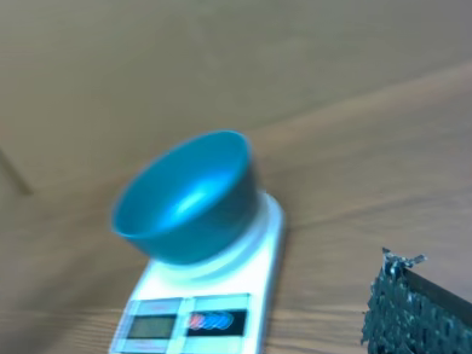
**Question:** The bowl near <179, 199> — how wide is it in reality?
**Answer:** 136 millimeters

